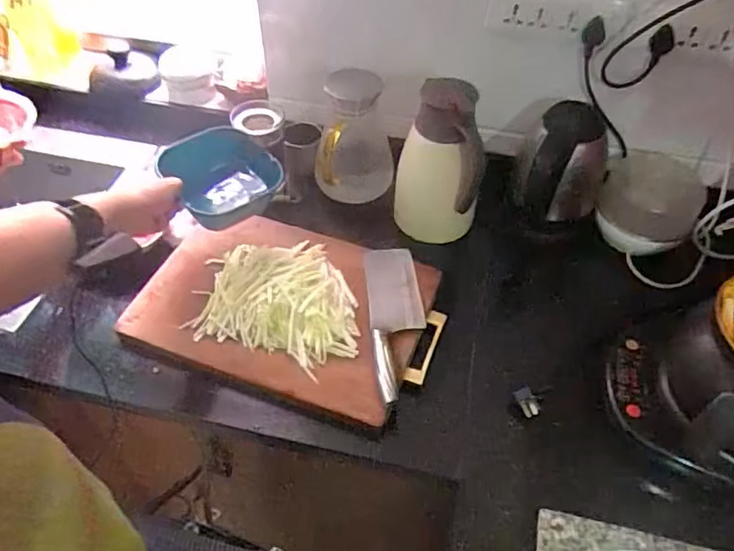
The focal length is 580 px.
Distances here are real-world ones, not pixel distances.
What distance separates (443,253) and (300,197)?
27.7 cm

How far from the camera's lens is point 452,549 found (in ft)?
2.17

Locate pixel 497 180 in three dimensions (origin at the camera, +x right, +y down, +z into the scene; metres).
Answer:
(0.203, -0.147, 0.896)

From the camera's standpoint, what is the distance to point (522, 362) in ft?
2.68

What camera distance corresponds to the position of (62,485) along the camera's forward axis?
0.941 feet

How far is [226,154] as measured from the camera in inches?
33.98

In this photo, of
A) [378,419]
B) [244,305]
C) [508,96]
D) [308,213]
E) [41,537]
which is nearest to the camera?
[41,537]

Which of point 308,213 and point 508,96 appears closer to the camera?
point 508,96

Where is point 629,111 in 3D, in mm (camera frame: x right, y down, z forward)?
(409, -255, 899)

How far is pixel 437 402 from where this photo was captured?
2.596 ft

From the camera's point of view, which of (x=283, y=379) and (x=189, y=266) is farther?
(x=189, y=266)

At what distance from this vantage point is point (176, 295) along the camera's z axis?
0.84m

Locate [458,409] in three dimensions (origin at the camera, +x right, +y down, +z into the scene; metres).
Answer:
(0.123, 0.181, 0.780)

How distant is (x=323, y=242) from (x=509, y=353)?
1.071ft

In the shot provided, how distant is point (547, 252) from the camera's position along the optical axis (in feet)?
2.99

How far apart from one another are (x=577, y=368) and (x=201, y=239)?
0.60 metres

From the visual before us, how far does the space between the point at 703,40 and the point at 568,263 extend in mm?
353

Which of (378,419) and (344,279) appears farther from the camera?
(344,279)

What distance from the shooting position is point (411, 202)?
0.92 m

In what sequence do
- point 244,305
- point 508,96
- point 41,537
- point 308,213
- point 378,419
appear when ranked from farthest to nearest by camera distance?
point 308,213 > point 508,96 > point 244,305 > point 378,419 > point 41,537

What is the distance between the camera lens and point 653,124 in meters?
0.90

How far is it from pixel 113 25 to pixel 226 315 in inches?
33.22

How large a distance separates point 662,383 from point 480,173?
36.4cm
